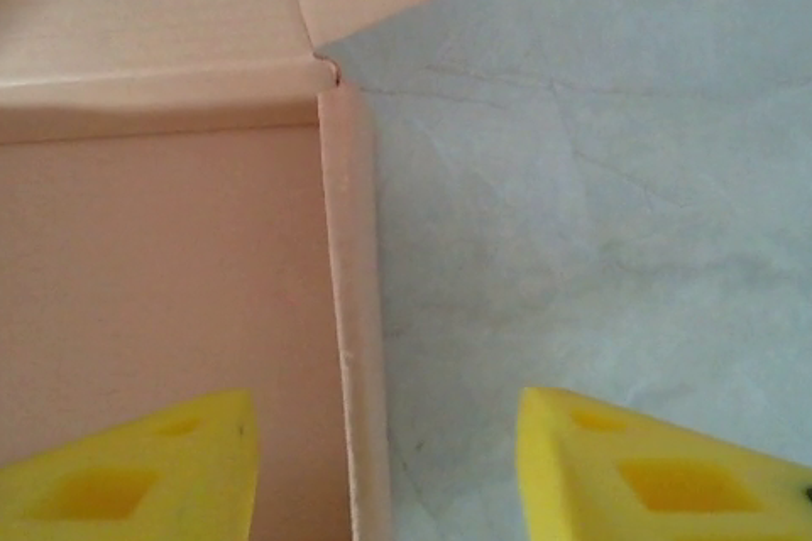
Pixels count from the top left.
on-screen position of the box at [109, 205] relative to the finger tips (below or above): Above.
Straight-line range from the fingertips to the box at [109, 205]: 10.0 centimeters.
